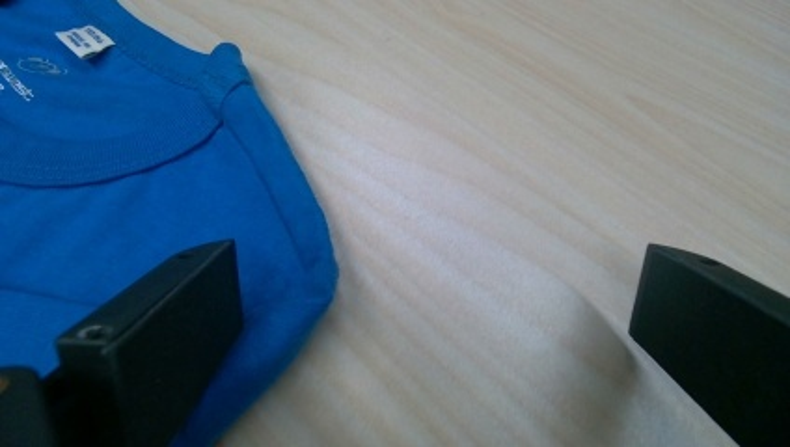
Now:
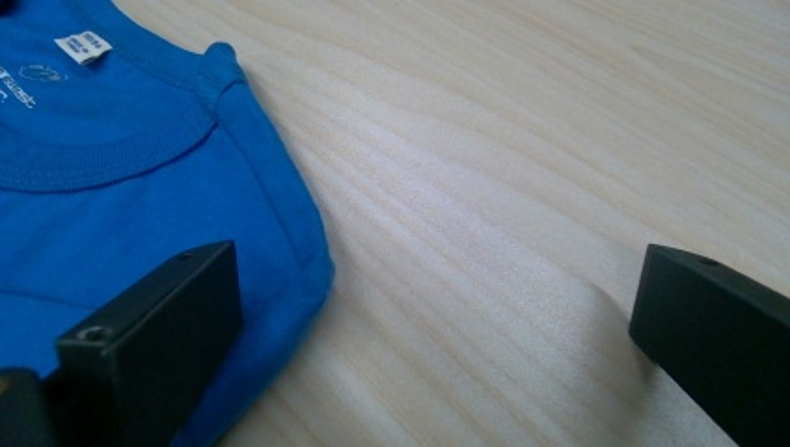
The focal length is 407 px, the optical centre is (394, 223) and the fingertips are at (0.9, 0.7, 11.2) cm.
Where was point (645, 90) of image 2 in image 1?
[640, 143]
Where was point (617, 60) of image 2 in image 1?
[612, 109]
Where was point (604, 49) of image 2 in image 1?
[599, 97]
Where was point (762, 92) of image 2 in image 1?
[755, 149]
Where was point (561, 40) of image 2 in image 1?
[556, 84]
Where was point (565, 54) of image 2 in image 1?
[560, 101]
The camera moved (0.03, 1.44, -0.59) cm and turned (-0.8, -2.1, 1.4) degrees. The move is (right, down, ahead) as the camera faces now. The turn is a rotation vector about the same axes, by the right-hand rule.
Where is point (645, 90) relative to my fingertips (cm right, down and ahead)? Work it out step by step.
Same point in image 1: (640, 143)
Lens distortion: small
Without the rotation = (640, 143) rotated by (0.8, 2.1, -1.4) degrees = (659, 129)
Parallax in y = 129 - 90 = 39 px
Pixels from centre = 129 - 223 = -94 px
Depth = (focal length · move down - pixels from centre · move ahead) / parallax = (407 · 1.44 - (-94) · (-0.59)) / 39 = (586.08 - 55.46) / 39 = 530.62 / 39 = 13.6 cm
Right of the camera = (x - centre x) · depth / focal length = (645 - 394) · 13.6 / 407 = 8.4 cm
Down from the camera = (y - centre y) · depth / focal length = (90 - 223) · 13.6 / 407 = -4.4 cm
Offset = (right, down, depth) - fingertips = (8.4, -4.4, 13.6) - (0.9, 0.7, 11.2) = (7.5, -5.1, 2.4) cm
If I closed now, would that point be between the fingertips? no
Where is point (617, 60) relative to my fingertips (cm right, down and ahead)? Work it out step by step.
Same point in image 1: (612, 109)
Lens distortion: small
Without the rotation = (612, 109) rotated by (0.8, 2.1, -1.4) degrees = (630, 95)
Parallax in y = 95 - 60 = 35 px
Pixels from centre = 95 - 223 = -128 px
Depth = (focal length · move down - pixels from centre · move ahead) / parallax = (407 · 1.44 - (-128) · (-0.59)) / 35 = (586.08 - 75.52) / 35 = 510.56 / 35 = 14.6 cm
Right of the camera = (x - centre x) · depth / focal length = (617 - 394) · 14.6 / 407 = 8.0 cm
Down from the camera = (y - centre y) · depth / focal length = (60 - 223) · 14.6 / 407 = -5.8 cm
Offset = (right, down, depth) - fingertips = (8.0, -5.8, 14.6) - (0.9, 0.7, 11.2) = (7.1, -6.5, 3.4) cm
If I closed now, would that point be between the fingertips? no
